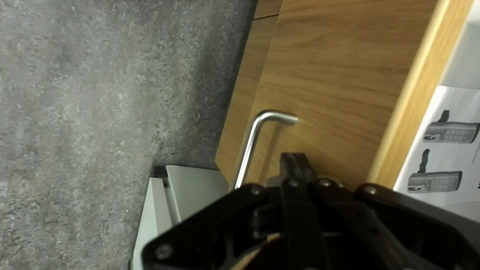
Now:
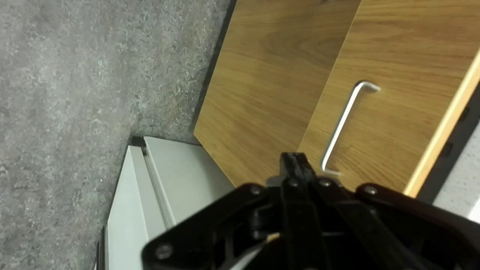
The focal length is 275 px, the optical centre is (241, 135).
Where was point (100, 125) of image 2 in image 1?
[123, 156]
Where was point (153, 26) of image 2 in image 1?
[170, 55]
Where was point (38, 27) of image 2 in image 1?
[61, 67]
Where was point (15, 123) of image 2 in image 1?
[44, 160]
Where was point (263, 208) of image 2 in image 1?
on the gripper
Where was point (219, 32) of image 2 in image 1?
[236, 54]
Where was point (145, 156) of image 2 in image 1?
[166, 187]
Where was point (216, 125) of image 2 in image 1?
[236, 154]
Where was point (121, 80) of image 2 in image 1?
[141, 111]
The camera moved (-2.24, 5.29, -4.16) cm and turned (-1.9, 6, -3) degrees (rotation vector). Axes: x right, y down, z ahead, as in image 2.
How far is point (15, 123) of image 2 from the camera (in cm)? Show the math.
Same point in image 1: (44, 160)
Lens distortion: small
Without the rotation = (44, 160) rotated by (1.9, -6, 3) degrees = (-4, 141)
Shift in x = -4 - 15 = -19 px
Pixels from centre = -4 - 241 = -245 px
Depth = (focal length * move right - pixels from centre * move ahead) / shift = (275 * (-2.24) - (-245) * (-4.16)) / (-19) = (-616 - 1019.2) / (-19) = -1635.2 / (-19) = 86.1 cm
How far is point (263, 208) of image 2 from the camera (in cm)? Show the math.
Same point in image 1: it moves with the camera, so can't triangulate
Estimated depth ~ 11.9 cm
